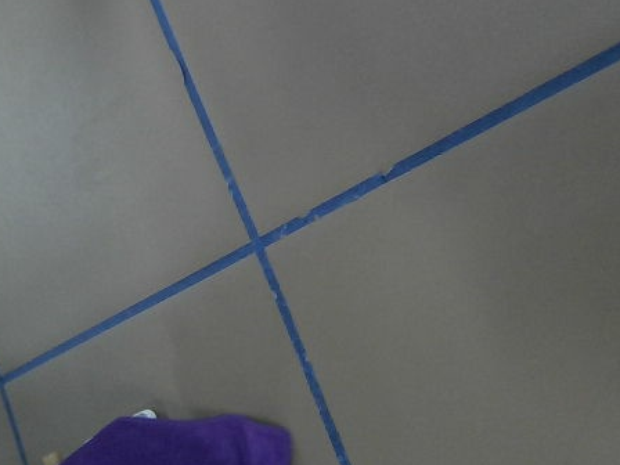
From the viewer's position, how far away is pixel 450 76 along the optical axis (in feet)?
1.473

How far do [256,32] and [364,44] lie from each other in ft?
0.328

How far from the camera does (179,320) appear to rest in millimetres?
592

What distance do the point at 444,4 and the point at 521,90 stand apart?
82 millimetres

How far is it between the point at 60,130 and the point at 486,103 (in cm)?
43.4

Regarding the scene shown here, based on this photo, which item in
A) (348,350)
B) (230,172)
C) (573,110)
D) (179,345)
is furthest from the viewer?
(179,345)

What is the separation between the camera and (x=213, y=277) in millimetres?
568

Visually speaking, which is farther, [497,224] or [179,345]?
[179,345]

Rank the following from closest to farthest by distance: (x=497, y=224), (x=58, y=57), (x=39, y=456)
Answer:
(x=497, y=224) < (x=58, y=57) < (x=39, y=456)

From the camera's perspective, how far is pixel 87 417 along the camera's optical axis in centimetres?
66.4

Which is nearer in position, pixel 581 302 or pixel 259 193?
pixel 581 302

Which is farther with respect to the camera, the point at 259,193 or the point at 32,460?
the point at 32,460

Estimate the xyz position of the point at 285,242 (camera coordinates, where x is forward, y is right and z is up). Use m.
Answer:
(0.528, -0.020, -0.009)

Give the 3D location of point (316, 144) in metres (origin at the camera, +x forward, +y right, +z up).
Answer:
(0.505, 0.005, 0.070)

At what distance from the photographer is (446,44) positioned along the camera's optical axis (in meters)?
0.448

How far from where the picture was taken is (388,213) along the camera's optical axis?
0.481m

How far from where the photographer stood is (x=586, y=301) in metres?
0.419

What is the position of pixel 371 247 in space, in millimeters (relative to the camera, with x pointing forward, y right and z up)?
(490, 47, -11)

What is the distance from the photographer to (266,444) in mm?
542

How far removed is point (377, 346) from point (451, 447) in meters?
0.089

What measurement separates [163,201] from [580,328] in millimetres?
364

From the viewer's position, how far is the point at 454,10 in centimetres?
44.4

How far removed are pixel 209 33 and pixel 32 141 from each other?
256 mm
